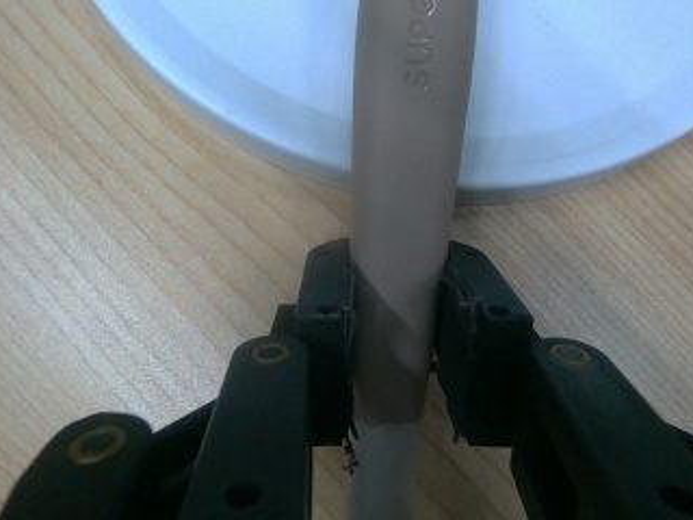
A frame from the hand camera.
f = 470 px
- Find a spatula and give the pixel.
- (406, 196)
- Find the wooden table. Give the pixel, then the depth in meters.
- (50, 217), 0.113 m
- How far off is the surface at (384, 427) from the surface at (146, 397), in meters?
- Roughly 0.058 m
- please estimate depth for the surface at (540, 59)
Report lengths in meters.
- Roughly 0.113 m
